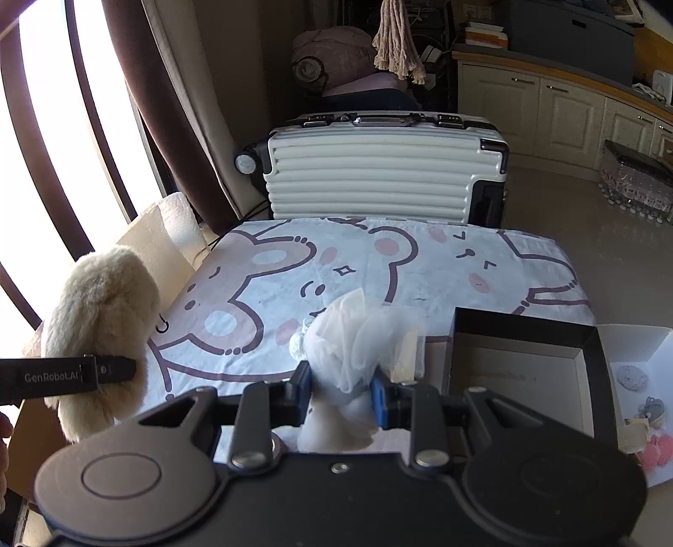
The difference in camera distance, pixel column 401, row 81 minus pixel column 459, row 351, is 30.7 cm.
Along the camera's viewing axis, pixel column 391, row 274 is 49.8 cm out.
The distance between the lens and pixel column 378, row 110 is 62.6 cm.
